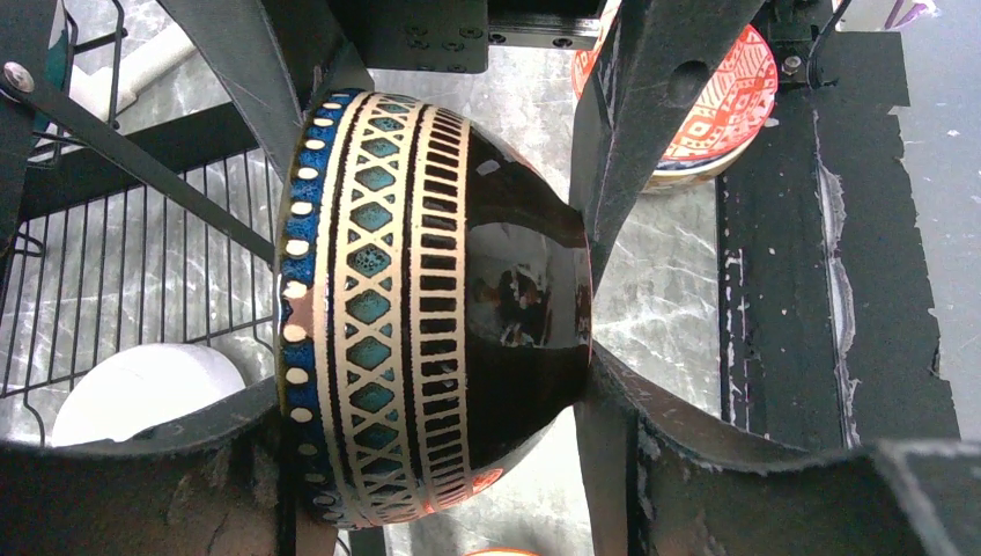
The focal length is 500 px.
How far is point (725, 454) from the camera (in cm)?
6.2
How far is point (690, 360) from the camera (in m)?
0.311
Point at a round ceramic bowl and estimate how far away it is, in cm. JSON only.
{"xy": [434, 286], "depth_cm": 9.0}
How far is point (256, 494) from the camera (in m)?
0.076
